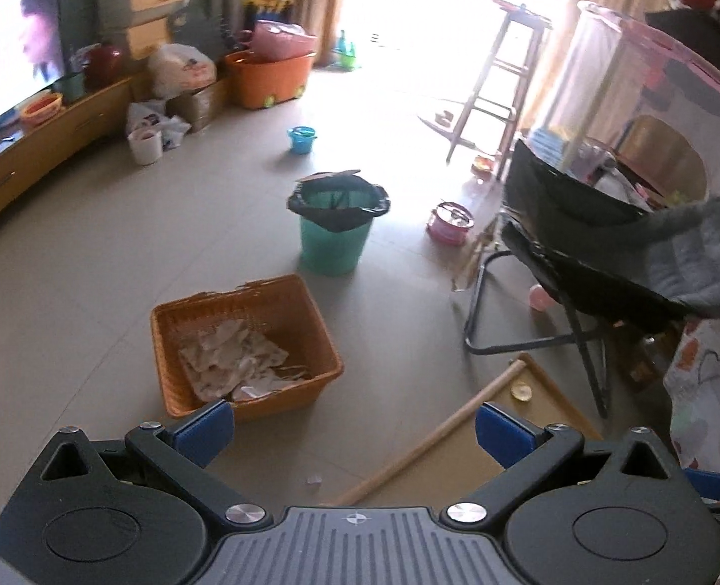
Looking at the spot at pixel (428, 124) and the orange basket at (312, 313), the one further back is the spot at pixel (428, 124).
Comparing the spot at pixel (508, 10) and the spot at pixel (121, 374), the smaller distance from the camera belongs to the spot at pixel (121, 374).
Measured from the camera, the spot at pixel (78, 169) sits behind the spot at pixel (586, 206) by 0.42 metres.
As far as I can tell, the spot at pixel (301, 20) is 2.31 metres from the camera.
In camera coordinates, the spot at pixel (391, 143) has a depth of 1.95 metres.
The segment joining the orange basket at (312, 313) and the spot at pixel (301, 20) has a length of 2.55 metres.
The real-world distance between the spot at pixel (586, 206) and the spot at pixel (428, 124) is approximately 1.40 metres.
